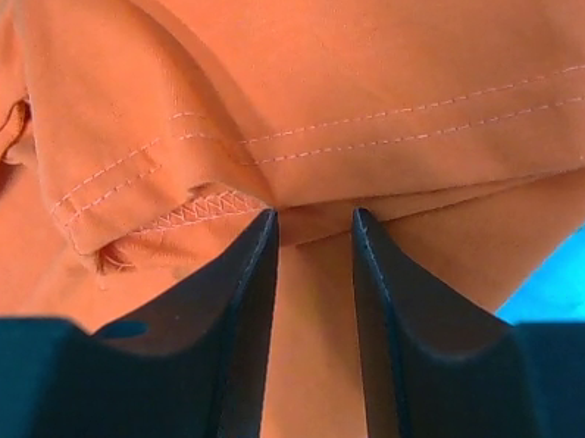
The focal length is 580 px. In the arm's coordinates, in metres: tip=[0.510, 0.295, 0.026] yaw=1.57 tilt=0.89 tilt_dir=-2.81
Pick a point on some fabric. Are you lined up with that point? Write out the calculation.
Fabric: pixel (434, 9)
Going straight down, the gripper lands at: (314, 221)
Error right in the image ≈ 0.031 m
Error up in the image ≈ 0.052 m
Image right, in the arm's axes = (cos(yaw), sin(yaw)) = (cos(1.57), sin(1.57)) = (0.001, 1.000)
Image up, in the arm's axes = (-sin(yaw), cos(yaw)) = (-1.000, 0.001)
Move = error right × image right + error up × image up = 0.031 × (0.001, 1.000) + 0.052 × (-1.000, 0.001) = (-0.052, 0.031) m
Target = tip + move = (0.510, 0.295) + (-0.052, 0.031) = (0.458, 0.326) m
Distance to move = √((-0.052)² + 0.031²) = 0.061 m
Lined up (within 0.02 m)? 0.061 ≥ 0.02, so no
